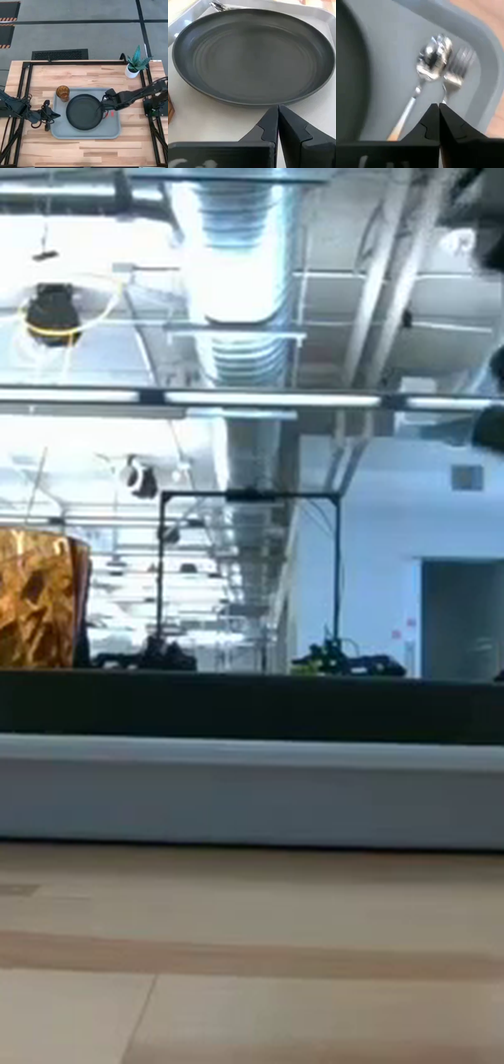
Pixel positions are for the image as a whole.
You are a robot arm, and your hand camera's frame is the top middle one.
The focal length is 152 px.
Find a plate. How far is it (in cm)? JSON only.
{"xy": [252, 55], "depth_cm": 26.8}
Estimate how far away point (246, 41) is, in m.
0.29
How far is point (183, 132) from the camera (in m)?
0.18
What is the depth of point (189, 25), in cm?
25.6
